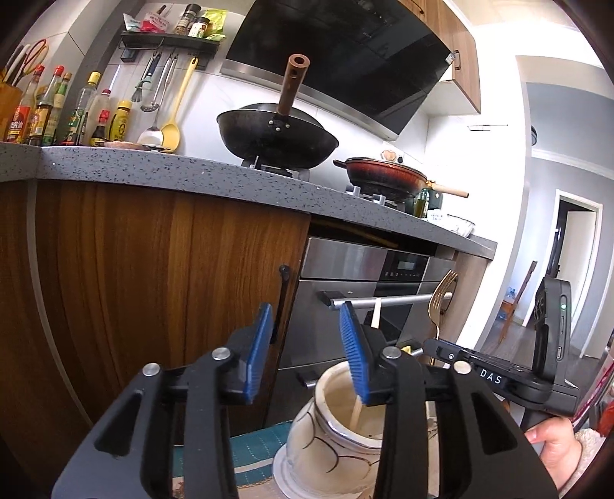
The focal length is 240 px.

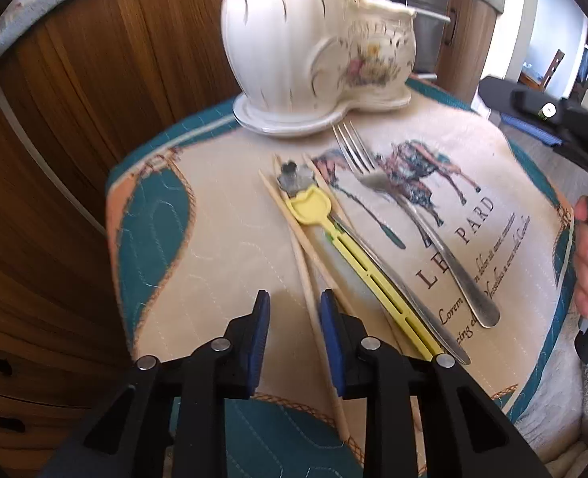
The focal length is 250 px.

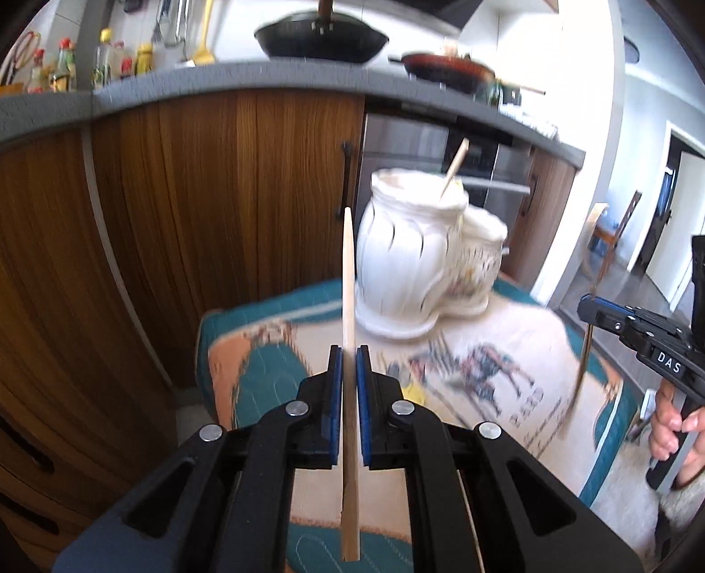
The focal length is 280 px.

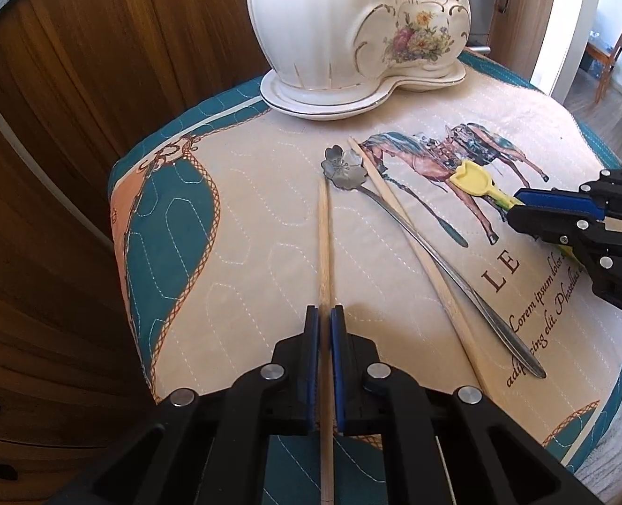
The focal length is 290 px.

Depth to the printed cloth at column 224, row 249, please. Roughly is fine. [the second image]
147 millimeters

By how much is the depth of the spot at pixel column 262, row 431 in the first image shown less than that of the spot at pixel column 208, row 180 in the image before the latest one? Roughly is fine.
154 millimeters

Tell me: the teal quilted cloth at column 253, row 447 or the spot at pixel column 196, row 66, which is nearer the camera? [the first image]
the teal quilted cloth at column 253, row 447

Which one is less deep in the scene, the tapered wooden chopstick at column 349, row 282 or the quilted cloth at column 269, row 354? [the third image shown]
the tapered wooden chopstick

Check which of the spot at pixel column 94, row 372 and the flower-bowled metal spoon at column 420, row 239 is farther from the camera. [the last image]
the spot at pixel column 94, row 372

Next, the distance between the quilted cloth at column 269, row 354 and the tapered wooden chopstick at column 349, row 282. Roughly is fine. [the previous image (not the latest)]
134 millimeters

